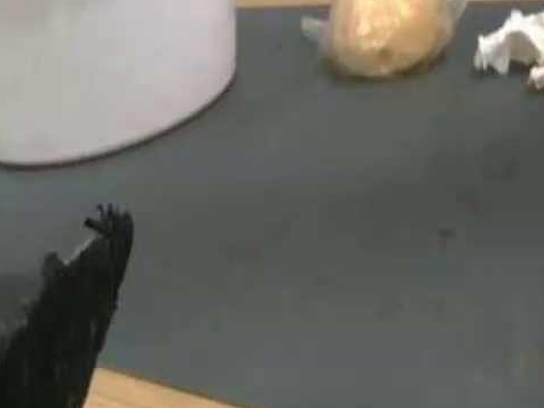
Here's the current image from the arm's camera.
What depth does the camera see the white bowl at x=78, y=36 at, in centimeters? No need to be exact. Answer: 32 cm
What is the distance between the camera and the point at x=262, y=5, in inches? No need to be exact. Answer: 24 in
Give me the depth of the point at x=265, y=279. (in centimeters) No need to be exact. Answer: 25 cm
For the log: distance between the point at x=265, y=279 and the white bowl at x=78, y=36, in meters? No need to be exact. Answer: 0.15 m
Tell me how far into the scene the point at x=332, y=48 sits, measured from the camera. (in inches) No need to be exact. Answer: 15 in
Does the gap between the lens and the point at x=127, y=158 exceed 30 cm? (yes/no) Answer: Yes
